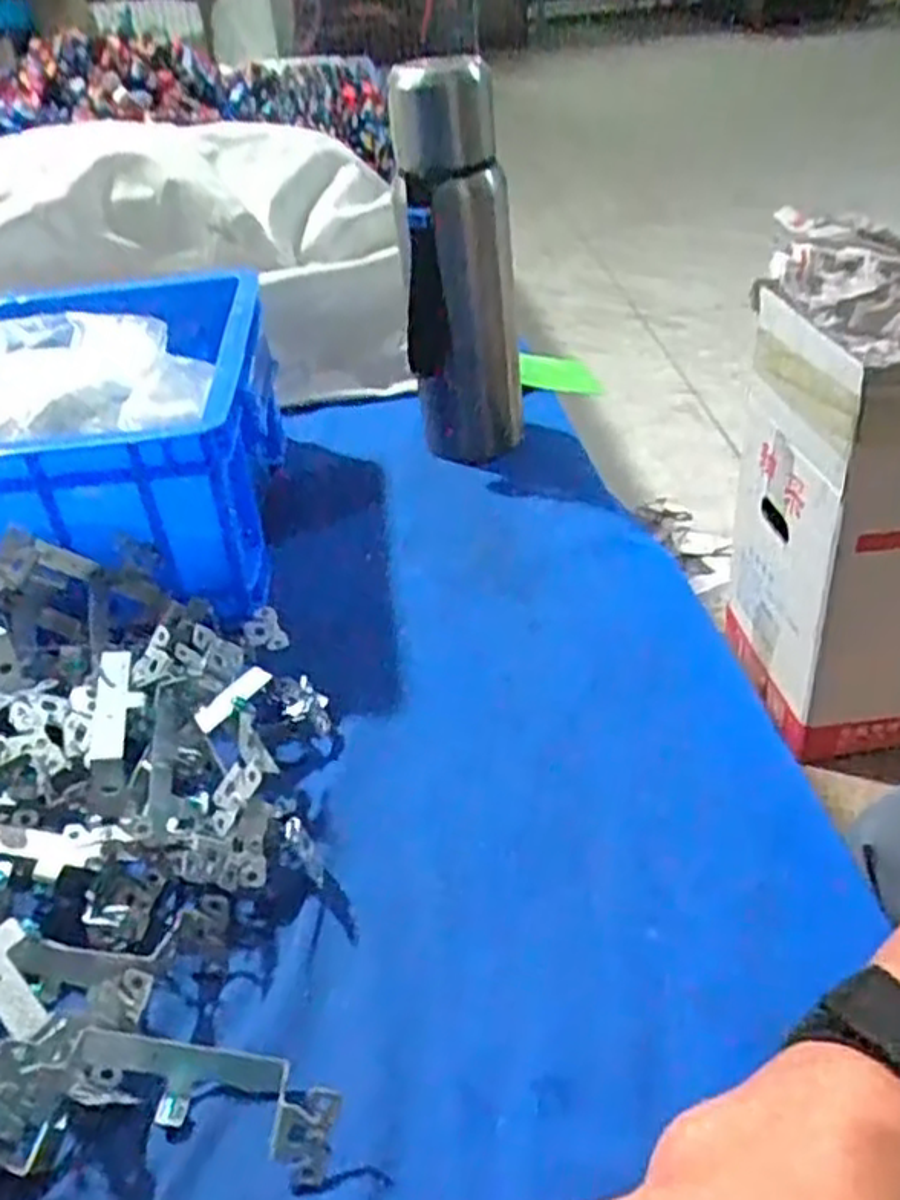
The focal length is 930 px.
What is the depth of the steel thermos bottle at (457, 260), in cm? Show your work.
Opposite edges: (439, 56), (470, 465)
Real size: about 27.1 cm
Size in pixels = sqrt((470 - 439)^2 + (465 - 56)^2) = 410 px
Distance from the camera = focal length * real size / size in pixels = 930 * 27.1 / 410 = 61.5 cm
